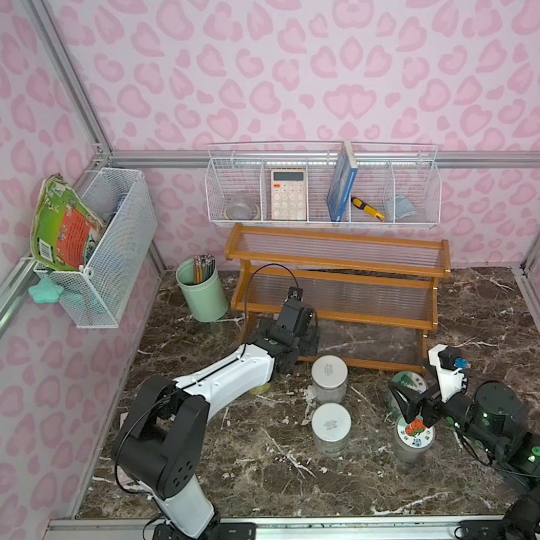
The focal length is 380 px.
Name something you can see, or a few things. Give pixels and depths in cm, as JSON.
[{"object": "tall white-lid seed jar", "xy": [330, 372], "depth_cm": 88.1}, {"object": "clear tape roll", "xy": [238, 210], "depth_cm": 98.0}, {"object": "coloured pencils bundle", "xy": [204, 264], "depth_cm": 100.9}, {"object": "yellow black utility knife", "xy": [356, 201], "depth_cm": 100.0}, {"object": "wooden three-tier shelf", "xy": [370, 303], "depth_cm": 114.5}, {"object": "pink white calculator", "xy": [289, 188], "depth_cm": 95.6}]
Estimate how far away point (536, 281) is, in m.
1.247
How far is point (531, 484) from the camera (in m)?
0.553
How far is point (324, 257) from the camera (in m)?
0.906
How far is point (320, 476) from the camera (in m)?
0.834
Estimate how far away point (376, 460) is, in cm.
85.5
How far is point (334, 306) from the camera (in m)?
1.160
